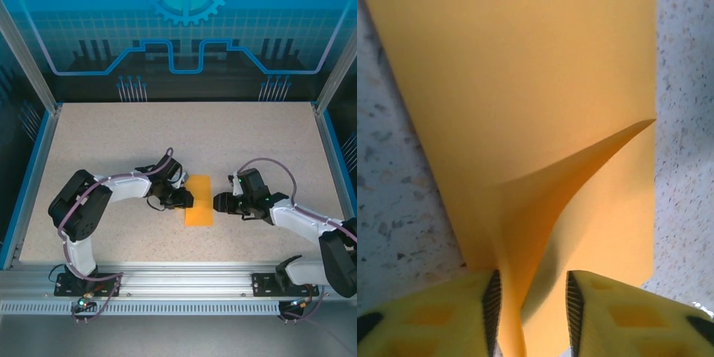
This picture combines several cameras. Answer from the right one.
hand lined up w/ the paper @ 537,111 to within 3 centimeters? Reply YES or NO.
NO
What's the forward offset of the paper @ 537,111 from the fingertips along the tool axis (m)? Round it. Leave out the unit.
0.02
